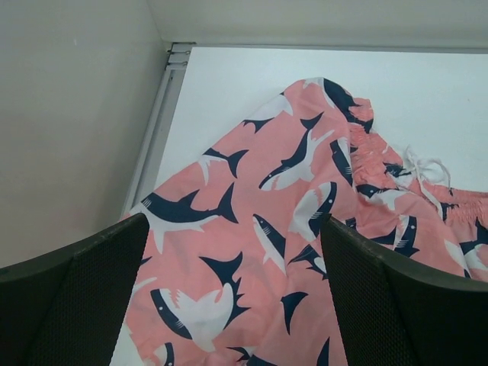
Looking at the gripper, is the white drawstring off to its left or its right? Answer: right
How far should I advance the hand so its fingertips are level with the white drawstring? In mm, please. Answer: around 220 millimetres
